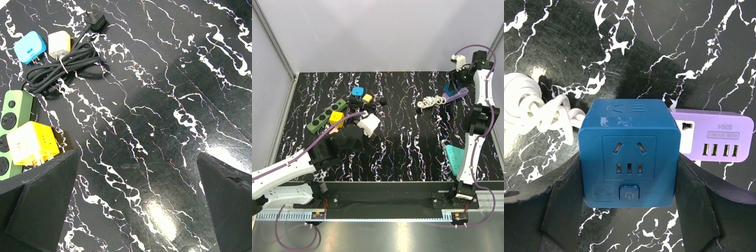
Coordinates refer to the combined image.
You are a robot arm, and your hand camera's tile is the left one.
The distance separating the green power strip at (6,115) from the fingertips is 38.5 centimeters.
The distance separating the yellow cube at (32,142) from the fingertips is 28.1 centimeters.
